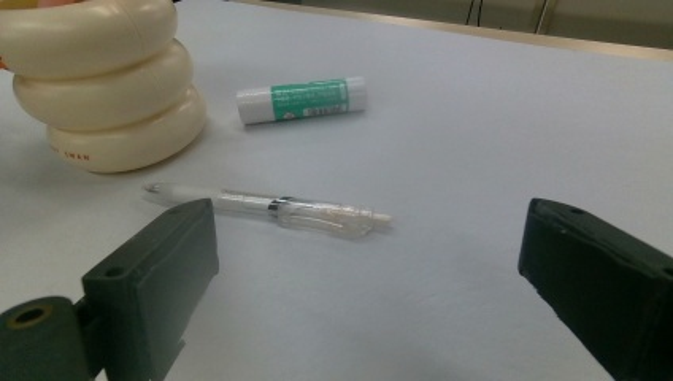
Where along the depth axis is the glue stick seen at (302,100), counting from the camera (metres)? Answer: 0.253 metres.
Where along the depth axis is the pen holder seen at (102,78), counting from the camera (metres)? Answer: 0.187 metres.
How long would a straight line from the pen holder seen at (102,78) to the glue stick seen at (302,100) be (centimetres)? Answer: 12.2 centimetres.
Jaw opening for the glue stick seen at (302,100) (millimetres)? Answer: 25 millimetres.
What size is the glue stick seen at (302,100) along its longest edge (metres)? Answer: 0.094 metres.
